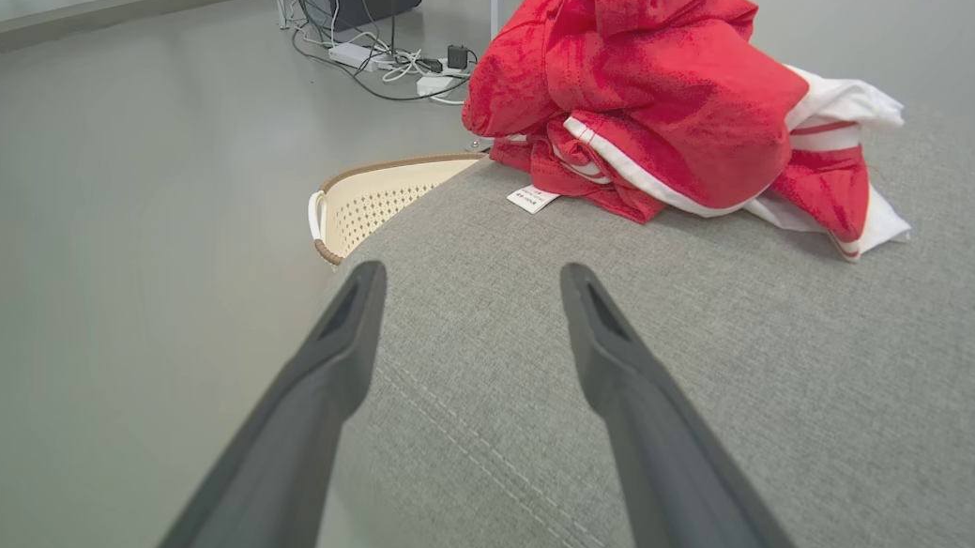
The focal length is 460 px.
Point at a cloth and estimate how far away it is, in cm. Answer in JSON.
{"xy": [632, 104], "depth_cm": 23.3}
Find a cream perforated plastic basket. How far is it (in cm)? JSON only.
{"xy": [358, 200], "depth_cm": 78.2}
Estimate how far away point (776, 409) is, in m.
0.170
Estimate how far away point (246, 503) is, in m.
0.057
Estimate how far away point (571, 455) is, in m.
0.172
